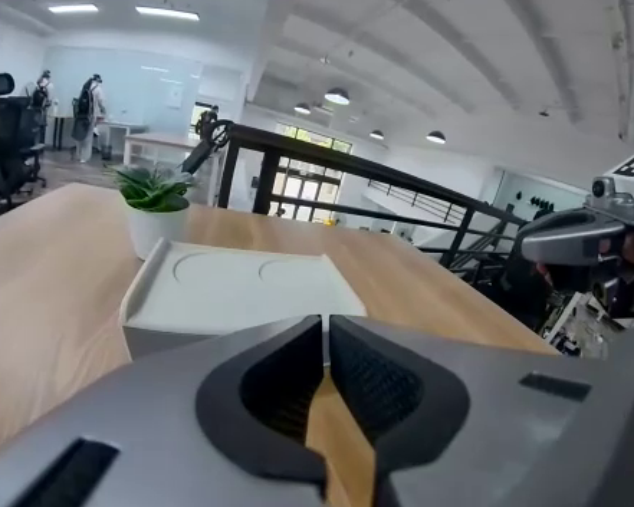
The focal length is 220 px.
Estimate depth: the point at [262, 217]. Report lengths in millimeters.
668 millimeters or so.
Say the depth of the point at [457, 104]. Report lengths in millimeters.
Approximately 4291 millimeters.
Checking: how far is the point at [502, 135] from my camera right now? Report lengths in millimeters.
The point at [502, 135] sits about 4327 millimeters away.
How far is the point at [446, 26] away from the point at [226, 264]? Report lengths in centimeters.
Around 486.9 centimeters, point to point.
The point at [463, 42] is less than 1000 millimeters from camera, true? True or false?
false
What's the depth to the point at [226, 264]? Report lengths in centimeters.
27.3 centimeters or so.
